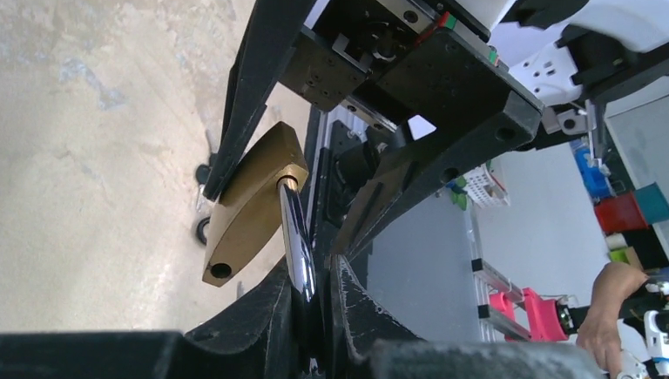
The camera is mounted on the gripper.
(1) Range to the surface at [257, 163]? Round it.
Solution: 0.16 m or so.
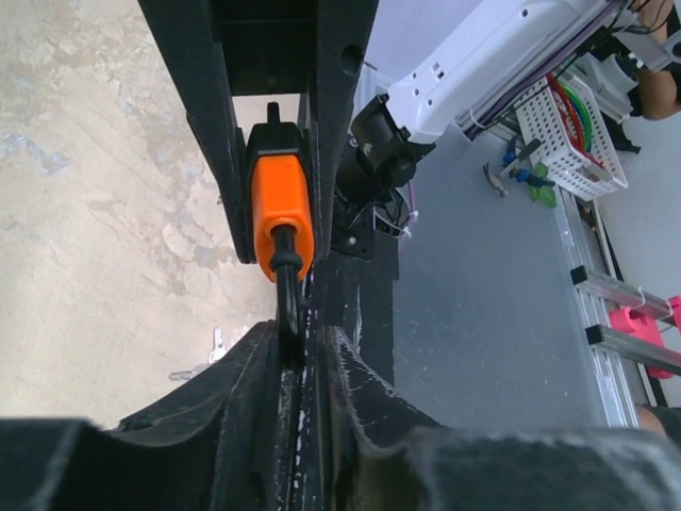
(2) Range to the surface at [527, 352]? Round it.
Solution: 0.67 m or so.
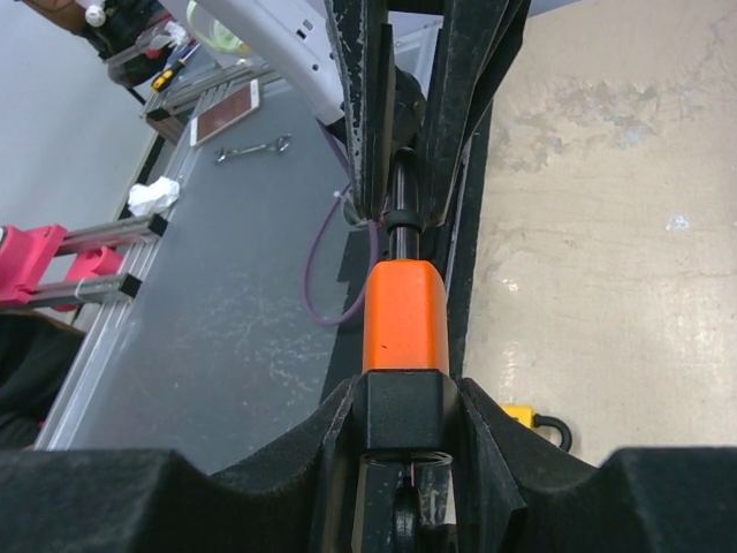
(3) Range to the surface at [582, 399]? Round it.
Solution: 0.37 m or so.
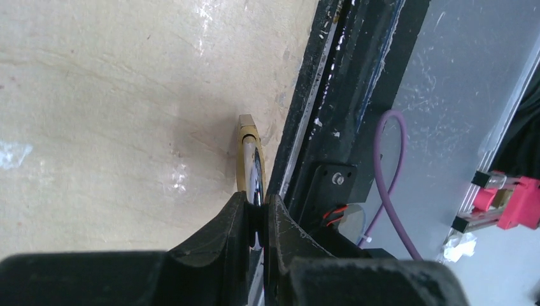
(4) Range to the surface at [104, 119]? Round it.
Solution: 0.16 m or so.
